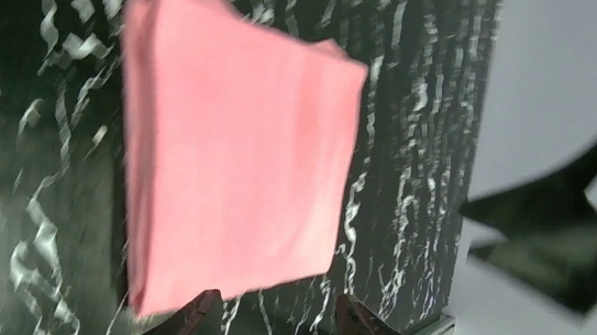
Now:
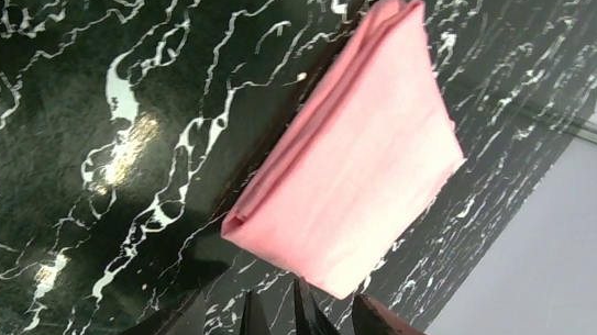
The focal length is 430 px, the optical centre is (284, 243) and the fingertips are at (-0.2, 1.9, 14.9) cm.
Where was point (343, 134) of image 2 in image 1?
[184, 155]
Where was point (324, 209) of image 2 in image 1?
[226, 224]
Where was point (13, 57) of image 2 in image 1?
out of view
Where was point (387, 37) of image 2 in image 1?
[155, 38]
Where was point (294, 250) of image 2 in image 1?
[223, 277]
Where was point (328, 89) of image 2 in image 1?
[136, 125]
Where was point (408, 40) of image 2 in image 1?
[185, 19]
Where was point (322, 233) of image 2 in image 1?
[241, 243]
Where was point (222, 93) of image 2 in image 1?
[22, 211]
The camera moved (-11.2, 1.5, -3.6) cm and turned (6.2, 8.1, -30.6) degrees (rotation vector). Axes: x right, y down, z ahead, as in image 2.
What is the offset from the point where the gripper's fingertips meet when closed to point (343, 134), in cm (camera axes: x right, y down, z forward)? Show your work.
Same point in image 1: (184, 155)
Lens distortion: small
Without the rotation = (184, 155) rotated by (-6.2, -8.1, 30.6) degrees = (172, 144)
Disparity in x = 172 - 343 = -171 px
Pixels from centre = 172 - 284 = -112 px
Depth = (focal length * move right - pixels from centre * move ahead) / disparity = (430 * (-11.2) - (-112) * (-3.6)) / (-171) = (-4816 - 403.2) / (-171) = -5219.2 / (-171) = 30.5 cm
Right of the camera = (x - centre x) * depth / focal length = (343 - 284) * 30.5 / 430 = 4.2 cm
Down from the camera = (y - centre y) * depth / focal length = (134 - 243) * 30.5 / 430 = -7.7 cm
Offset = (right, down, depth) - fingertips = (4.2, -7.7, 30.5) - (-0.2, 1.9, 14.9) = (4.4, -9.6, 15.6) cm
Is that point where the fingertips would close? no
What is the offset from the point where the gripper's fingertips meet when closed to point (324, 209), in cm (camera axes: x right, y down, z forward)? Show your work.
Same point in image 1: (226, 224)
Lens distortion: small
Without the rotation = (226, 224) rotated by (-6.2, -8.1, 30.6) degrees = (172, 225)
Disparity in x = 172 - 324 = -152 px
Pixels from centre = 172 - 284 = -112 px
Depth = (focal length * move right - pixels from centre * move ahead) / disparity = (430 * (-11.2) - (-112) * (-3.6)) / (-152) = (-4816 - 403.2) / (-152) = -5219.2 / (-152) = 34.3 cm
Right of the camera = (x - centre x) * depth / focal length = (324 - 284) * 34.3 / 430 = 3.2 cm
Down from the camera = (y - centre y) * depth / focal length = (209 - 243) * 34.3 / 430 = -2.7 cm
Offset = (right, down, depth) - fingertips = (3.2, -2.7, 34.3) - (-0.2, 1.9, 14.9) = (3.4, -4.6, 19.4) cm
Is that point where the fingertips would close? no
